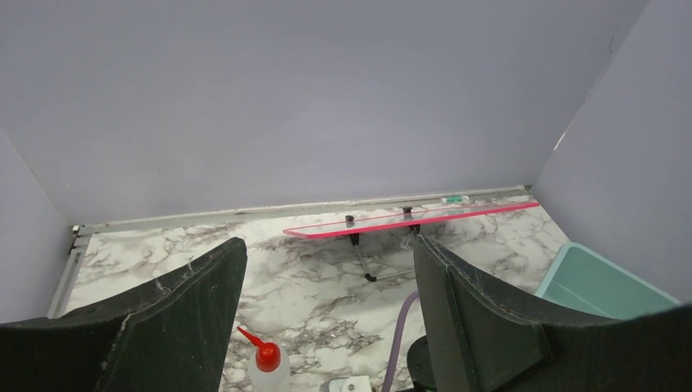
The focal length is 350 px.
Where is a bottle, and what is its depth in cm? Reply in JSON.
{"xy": [270, 363], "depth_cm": 46.5}
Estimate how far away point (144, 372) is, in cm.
7.2
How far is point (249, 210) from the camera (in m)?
0.83
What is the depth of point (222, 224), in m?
0.80
